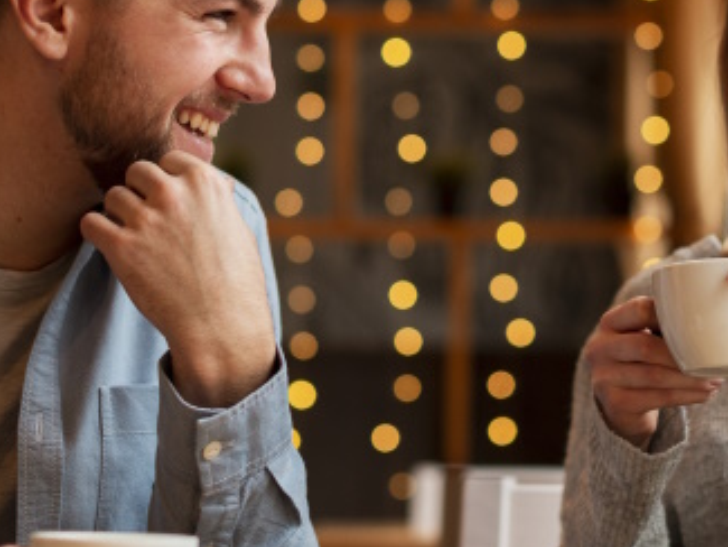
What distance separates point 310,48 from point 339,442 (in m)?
1.10

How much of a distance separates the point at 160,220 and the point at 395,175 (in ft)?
12.1

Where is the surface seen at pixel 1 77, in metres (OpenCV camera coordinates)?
(-0.30, -0.16, 1.53)

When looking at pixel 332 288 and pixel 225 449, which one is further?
pixel 332 288

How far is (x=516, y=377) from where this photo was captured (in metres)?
5.01

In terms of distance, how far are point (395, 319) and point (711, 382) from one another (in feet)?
12.4

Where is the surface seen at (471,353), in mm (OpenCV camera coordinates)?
(299, 221, 5018)

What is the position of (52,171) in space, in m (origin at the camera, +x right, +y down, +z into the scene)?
(-0.25, -0.08, 1.49)

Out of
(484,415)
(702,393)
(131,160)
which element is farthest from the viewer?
(484,415)

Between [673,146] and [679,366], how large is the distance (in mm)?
3154

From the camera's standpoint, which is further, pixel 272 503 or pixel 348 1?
pixel 348 1

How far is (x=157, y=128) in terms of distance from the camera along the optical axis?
58.1 inches

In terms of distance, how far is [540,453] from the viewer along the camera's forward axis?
16.4ft

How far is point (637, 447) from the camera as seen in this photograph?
4.43ft

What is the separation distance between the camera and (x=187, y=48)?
58.1 inches

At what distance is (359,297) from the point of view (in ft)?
16.4

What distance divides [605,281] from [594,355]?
12.2ft

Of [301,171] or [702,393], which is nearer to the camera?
[702,393]

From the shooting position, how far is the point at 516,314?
5.01m

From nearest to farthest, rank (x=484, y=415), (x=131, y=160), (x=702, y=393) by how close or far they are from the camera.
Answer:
(x=702, y=393) → (x=131, y=160) → (x=484, y=415)

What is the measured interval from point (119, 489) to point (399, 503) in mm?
3609

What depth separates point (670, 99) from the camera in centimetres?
429

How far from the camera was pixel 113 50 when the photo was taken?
1494 mm
